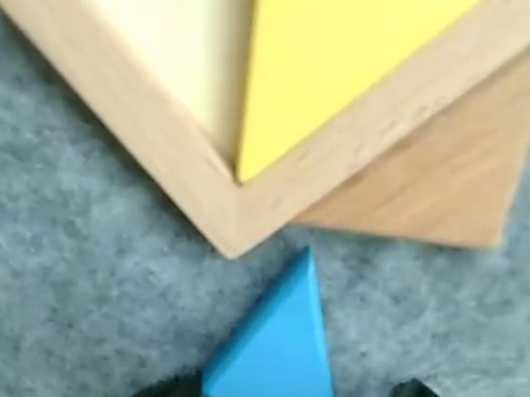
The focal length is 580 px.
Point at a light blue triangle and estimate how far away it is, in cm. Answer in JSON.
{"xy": [281, 361], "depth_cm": 10.4}
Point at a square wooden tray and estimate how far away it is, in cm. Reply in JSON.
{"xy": [127, 97], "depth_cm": 8.6}
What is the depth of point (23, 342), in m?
0.115
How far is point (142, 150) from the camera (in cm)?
8.9
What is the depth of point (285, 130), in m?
0.087
